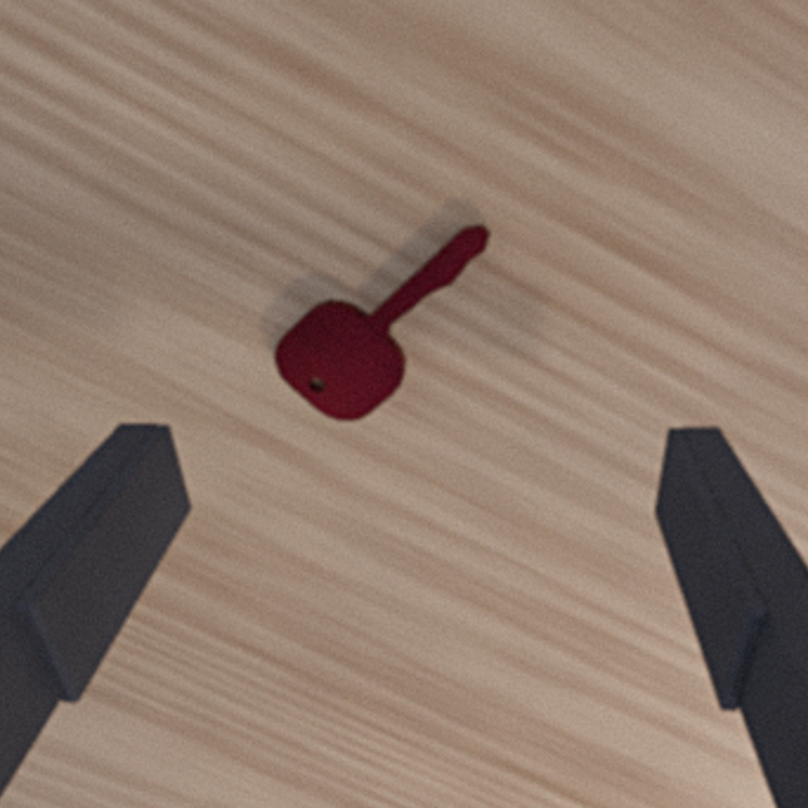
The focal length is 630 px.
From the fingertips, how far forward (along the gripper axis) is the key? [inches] 1.7
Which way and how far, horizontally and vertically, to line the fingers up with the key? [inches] left: 0.6, up: 0.0
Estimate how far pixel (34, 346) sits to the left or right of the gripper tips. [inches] left: 4.0
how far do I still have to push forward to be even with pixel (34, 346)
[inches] 2.2
